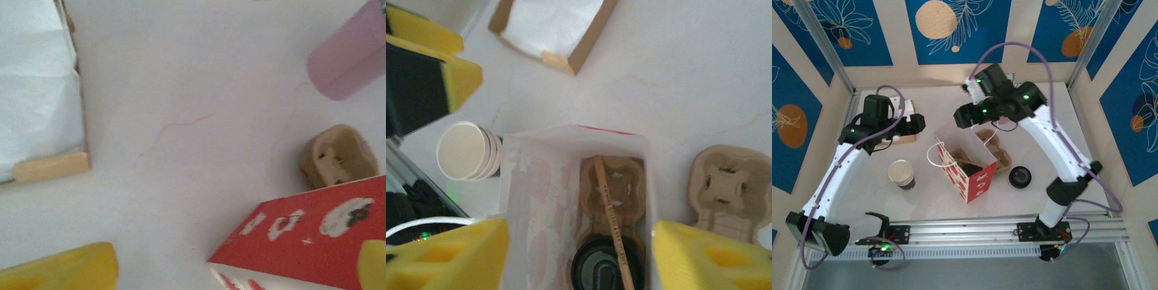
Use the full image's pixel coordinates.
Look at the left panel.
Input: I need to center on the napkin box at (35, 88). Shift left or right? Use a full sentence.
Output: Measured against the claw, the napkin box at (35, 88) lies left.
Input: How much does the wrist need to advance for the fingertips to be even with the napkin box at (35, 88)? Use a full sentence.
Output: Measured along the approach axis, the fingertips are short of the napkin box at (35, 88) by 23 cm.
